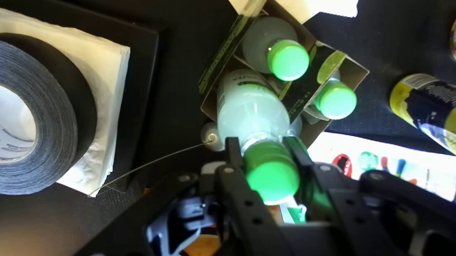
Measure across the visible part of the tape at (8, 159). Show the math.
Physical span ≈ 15.7 cm
Edges: (19, 34), (19, 194)
Apparent span = 194 - 34 = 160 px
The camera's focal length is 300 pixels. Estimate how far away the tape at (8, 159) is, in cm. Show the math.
Depth = focal length · physical span / apparent span = 300 · 15.7 / 160 = 29.4 cm
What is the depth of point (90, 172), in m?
0.34
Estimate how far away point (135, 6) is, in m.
0.36
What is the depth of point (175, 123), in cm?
41.3
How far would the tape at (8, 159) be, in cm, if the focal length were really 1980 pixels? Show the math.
Depth = focal length · physical span / apparent span = 1980 · 15.7 / 160 = 194.3 cm
